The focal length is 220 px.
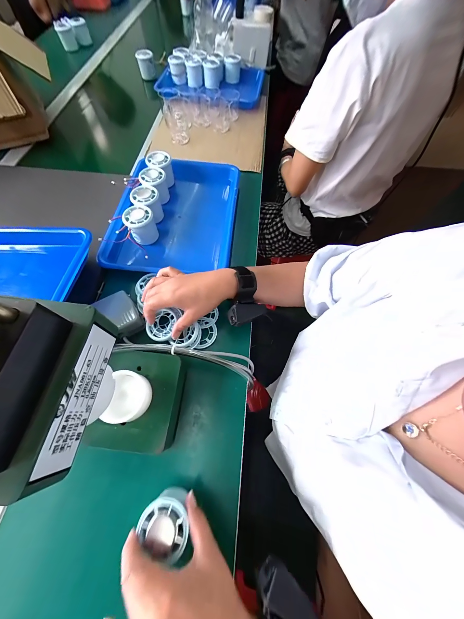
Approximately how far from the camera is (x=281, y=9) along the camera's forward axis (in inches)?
40.14

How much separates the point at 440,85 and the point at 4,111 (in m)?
0.987

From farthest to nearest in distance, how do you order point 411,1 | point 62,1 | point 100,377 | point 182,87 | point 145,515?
point 62,1, point 182,87, point 411,1, point 145,515, point 100,377

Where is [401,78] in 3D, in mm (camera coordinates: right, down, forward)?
(346, -470, 440)

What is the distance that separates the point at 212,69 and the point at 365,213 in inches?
27.04

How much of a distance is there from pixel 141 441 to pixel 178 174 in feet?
1.898

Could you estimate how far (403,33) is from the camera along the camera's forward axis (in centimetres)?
39.6

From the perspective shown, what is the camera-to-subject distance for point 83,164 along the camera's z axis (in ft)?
2.936

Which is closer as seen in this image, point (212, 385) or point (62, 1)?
point (212, 385)

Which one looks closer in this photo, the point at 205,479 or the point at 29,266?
the point at 205,479

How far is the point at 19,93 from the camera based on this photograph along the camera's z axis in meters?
0.508

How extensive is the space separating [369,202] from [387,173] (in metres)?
0.099

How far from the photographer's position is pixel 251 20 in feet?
2.316

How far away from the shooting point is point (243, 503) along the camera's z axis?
43.5cm

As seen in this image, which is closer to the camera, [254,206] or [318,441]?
[318,441]

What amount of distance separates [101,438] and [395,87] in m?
0.807

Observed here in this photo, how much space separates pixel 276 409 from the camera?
36.1cm

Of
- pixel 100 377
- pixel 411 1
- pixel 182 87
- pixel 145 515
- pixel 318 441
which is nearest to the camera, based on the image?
pixel 100 377

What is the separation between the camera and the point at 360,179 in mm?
555

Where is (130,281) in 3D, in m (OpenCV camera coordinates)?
(-0.207, -0.058, 0.442)

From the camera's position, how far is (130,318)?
0.349 meters

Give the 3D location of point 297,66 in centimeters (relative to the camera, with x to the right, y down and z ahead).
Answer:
(41.6, -153.4, 136.3)

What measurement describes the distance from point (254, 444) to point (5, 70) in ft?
3.327
